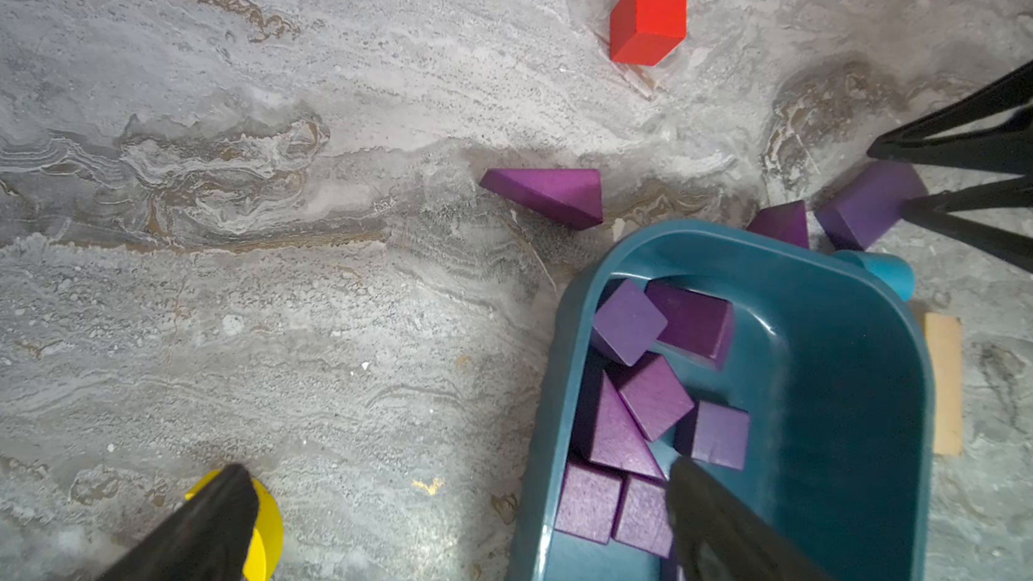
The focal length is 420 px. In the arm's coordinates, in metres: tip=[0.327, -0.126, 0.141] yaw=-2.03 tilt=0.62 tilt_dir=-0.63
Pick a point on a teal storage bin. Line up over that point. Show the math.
Teal storage bin: at (827, 372)
Where the gripper would land: (432, 381)
Error right in the image ≈ 0.202 m
Error up in the image ≈ 0.004 m
Image right, in the arm's axes = (cos(yaw), sin(yaw)) = (cos(-2.03), sin(-2.03)) = (-0.443, -0.896)
Image up, in the arm's axes = (-sin(yaw), cos(yaw)) = (0.896, -0.443)
Move = error right × image right + error up × image up = 0.202 × (-0.443, -0.896) + 0.004 × (0.896, -0.443) = (-0.086, -0.183) m
Goal = tip + move = (0.327, -0.126) + (-0.086, -0.183) = (0.241, -0.309) m
Distance to move = √((-0.086)² + (-0.183)²) = 0.202 m
Lined up before the move (within 0.02 m)? 0.202 ≥ 0.02, so no
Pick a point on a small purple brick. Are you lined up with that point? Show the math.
Small purple brick: at (861, 212)
Where the gripper would land: (432, 381)
Error right in the image ≈ 0.246 m
Error up in the image ≈ 0.086 m
Image right, in the arm's axes = (cos(yaw), sin(yaw)) = (cos(-2.03), sin(-2.03)) = (-0.443, -0.896)
Image up, in the arm's axes = (-sin(yaw), cos(yaw)) = (0.896, -0.443)
Move = error right × image right + error up × image up = 0.246 × (-0.443, -0.896) + 0.086 × (0.896, -0.443) = (-0.032, -0.259) m
Goal = tip + move = (0.327, -0.126) + (-0.032, -0.259) = (0.295, -0.385) m
Distance to move = √((-0.032)² + (-0.259)²) = 0.261 m
Lined up (within 0.02 m)? 0.261 ≥ 0.02, so no
